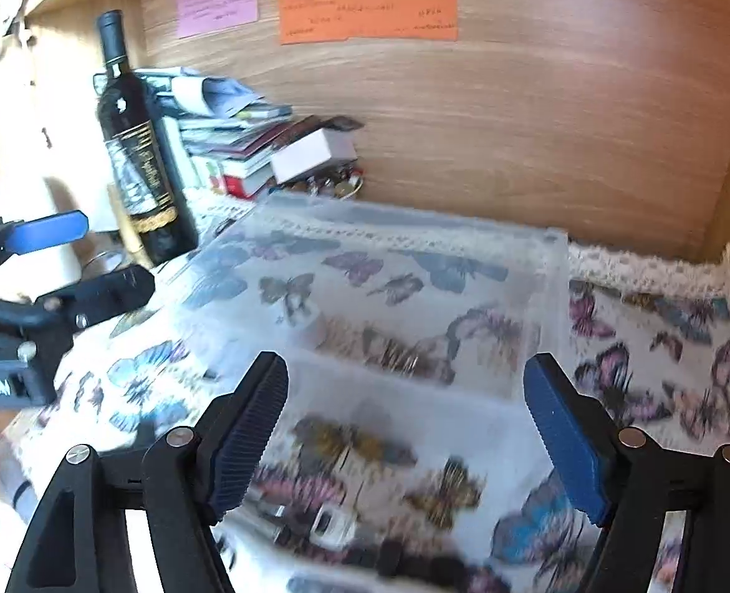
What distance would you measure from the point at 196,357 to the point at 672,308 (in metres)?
0.412

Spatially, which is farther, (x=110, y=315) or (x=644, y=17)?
(x=644, y=17)

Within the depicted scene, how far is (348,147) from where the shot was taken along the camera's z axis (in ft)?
1.344

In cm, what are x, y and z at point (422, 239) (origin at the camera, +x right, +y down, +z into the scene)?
(5.5, -5.5, 36.7)

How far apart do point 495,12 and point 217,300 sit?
373 millimetres

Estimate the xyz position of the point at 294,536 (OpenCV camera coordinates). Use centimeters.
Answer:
(-4.2, 13.4, 18.2)

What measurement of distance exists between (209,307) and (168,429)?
0.123m

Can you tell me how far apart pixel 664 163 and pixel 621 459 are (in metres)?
0.379

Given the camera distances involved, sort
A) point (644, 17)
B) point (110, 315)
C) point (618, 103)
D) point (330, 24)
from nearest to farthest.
1. point (110, 315)
2. point (644, 17)
3. point (618, 103)
4. point (330, 24)

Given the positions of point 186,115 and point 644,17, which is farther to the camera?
point 186,115

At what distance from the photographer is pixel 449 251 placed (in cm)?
36.0

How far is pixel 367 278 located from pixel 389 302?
0.037m

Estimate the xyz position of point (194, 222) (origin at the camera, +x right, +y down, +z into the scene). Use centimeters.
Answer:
(-20.4, -8.4, 42.0)

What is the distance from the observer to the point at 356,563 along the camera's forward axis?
162mm

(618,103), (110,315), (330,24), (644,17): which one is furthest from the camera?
(330,24)

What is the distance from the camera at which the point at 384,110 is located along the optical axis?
384 millimetres

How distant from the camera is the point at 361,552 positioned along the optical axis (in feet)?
0.558

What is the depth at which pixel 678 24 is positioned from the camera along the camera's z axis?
7.63 inches

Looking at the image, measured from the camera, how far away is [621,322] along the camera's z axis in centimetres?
26.9

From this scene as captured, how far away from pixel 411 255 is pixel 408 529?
0.811ft

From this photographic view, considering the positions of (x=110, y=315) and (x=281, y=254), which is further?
(x=281, y=254)

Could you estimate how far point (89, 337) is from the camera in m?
0.304

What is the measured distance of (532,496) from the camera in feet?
0.605
